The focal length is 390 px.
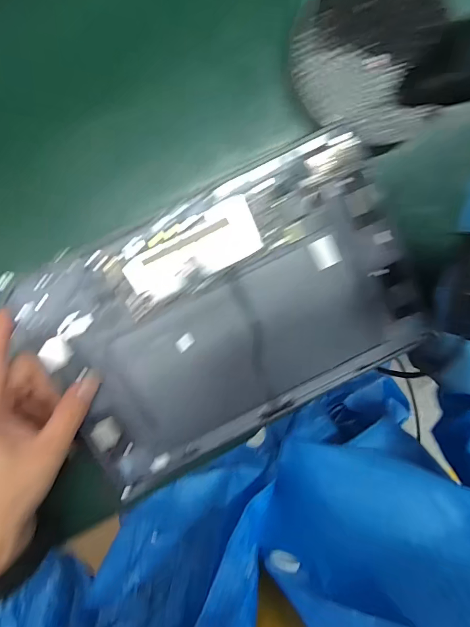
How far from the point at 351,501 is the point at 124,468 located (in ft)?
0.528

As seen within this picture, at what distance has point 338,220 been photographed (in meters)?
0.272

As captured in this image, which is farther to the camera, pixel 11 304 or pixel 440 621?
pixel 11 304

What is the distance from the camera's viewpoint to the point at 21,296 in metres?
0.251

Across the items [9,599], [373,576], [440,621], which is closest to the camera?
[440,621]

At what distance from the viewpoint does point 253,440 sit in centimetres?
35.4

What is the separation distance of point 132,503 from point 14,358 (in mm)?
136

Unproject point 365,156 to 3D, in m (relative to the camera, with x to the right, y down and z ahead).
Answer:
(0.087, -0.105, 0.260)

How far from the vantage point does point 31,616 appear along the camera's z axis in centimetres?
26.6

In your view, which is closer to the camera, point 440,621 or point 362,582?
point 440,621

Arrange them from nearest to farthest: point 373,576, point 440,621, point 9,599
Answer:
1. point 440,621
2. point 373,576
3. point 9,599

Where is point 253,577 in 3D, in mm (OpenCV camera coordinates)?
(11, 156, 227)

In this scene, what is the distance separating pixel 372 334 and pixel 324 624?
0.585 ft

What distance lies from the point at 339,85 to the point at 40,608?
42.2 cm

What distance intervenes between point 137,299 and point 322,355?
0.140m

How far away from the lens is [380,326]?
0.285m

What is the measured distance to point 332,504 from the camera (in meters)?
0.272

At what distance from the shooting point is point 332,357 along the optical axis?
288 millimetres

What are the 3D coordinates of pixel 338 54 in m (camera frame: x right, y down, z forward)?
(0.070, -0.176, 0.265)

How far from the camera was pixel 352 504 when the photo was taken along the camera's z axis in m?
0.262

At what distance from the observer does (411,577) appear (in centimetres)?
21.9

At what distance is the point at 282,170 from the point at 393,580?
0.260 metres
